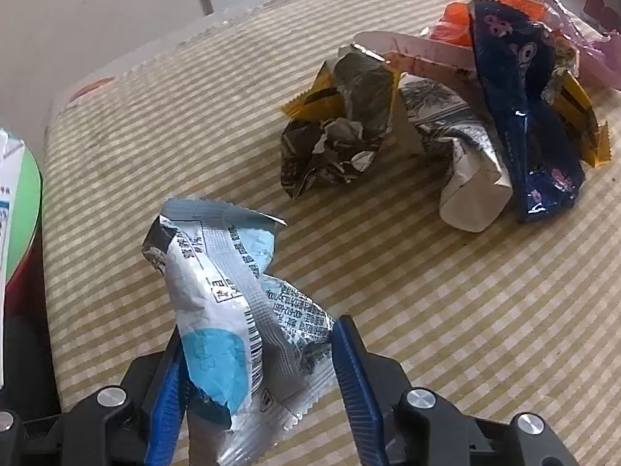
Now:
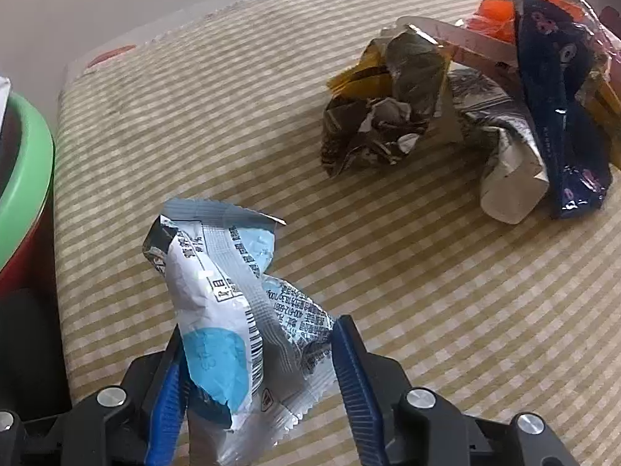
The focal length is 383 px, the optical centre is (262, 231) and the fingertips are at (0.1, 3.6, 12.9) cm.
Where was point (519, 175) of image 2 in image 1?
[479, 183]
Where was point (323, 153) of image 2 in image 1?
[282, 177]
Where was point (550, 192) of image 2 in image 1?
[515, 197]
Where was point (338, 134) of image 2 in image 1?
[293, 157]
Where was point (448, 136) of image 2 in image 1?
[409, 148]
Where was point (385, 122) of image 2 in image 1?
[339, 141]
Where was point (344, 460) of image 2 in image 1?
[335, 458]
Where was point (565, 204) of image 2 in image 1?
[531, 207]
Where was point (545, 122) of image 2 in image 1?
[506, 126]
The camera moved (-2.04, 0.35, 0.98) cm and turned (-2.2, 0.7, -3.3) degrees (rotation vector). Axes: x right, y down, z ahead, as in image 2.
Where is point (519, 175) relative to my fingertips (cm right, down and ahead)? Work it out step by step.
In image 1: (479, 183)
Lens distortion: too large to triangulate
Depth by eye: about 14.7 cm
Right of the camera: about 11.9 cm
Down from the camera: about -2.6 cm
From the fingertips = (right, down, depth) - fingertips = (11.9, -2.6, 14.7) - (0.1, 3.6, 12.9) = (11.8, -6.2, 1.8) cm
Would closing now pinch that exact spot? no
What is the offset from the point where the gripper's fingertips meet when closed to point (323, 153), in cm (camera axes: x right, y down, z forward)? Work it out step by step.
In image 1: (282, 177)
Lens distortion: small
Without the rotation = (282, 177) rotated by (2.2, -0.7, 3.3) degrees = (281, 163)
Parallax in x = 281 - 323 = -42 px
Pixels from centre = 281 - 262 = 19 px
Depth = (focal length * move right - pixels from centre * move ahead) / parallax = (383 * (-2.04) - 19 * 0.98) / (-42) = (-781.32 - 18.62) / (-42) = -799.94 / (-42) = 19.0 cm
Right of the camera = (x - centre x) * depth / focal length = (323 - 262) * 19.0 / 383 = 3.0 cm
Down from the camera = (y - centre y) * depth / focal length = (153 - 231) * 19.0 / 383 = -3.9 cm
From the fingertips = (right, down, depth) - fingertips = (3.0, -3.9, 19.0) - (0.1, 3.6, 12.9) = (2.9, -7.5, 6.1) cm
Would closing now pinch that exact spot? no
